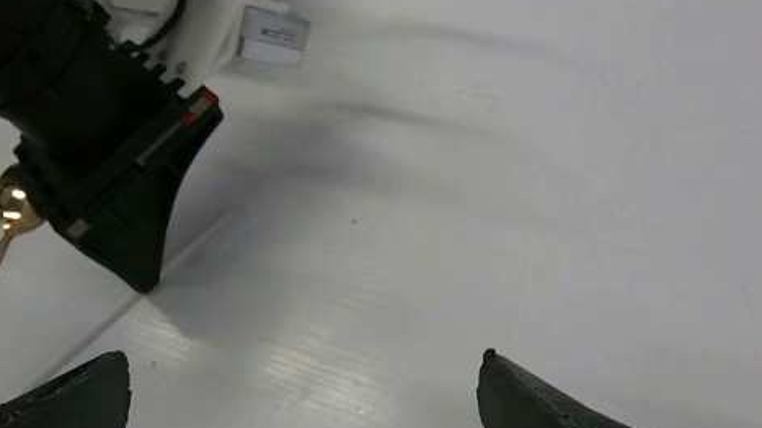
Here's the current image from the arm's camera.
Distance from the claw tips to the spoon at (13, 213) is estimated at 13 in.
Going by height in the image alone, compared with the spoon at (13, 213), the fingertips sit lower.
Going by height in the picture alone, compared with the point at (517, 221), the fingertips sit lower.
